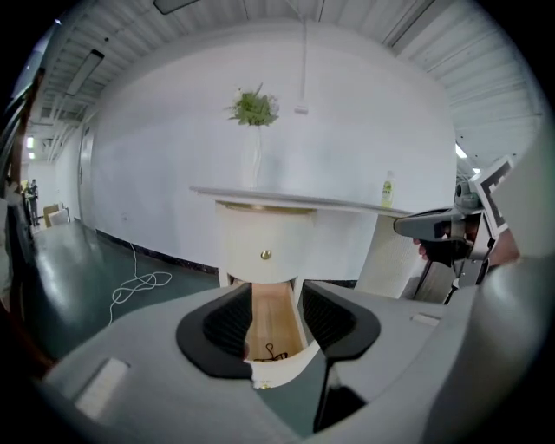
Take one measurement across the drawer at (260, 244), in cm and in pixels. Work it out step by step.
Actual size ≈ 26.0 cm
Opposite edges: (224, 242), (306, 248)
Size in pixels = √((306 − 224)² + (248 − 242)²) = 82 px
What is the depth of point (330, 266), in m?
0.983
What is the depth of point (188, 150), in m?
0.804
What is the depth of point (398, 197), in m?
0.815
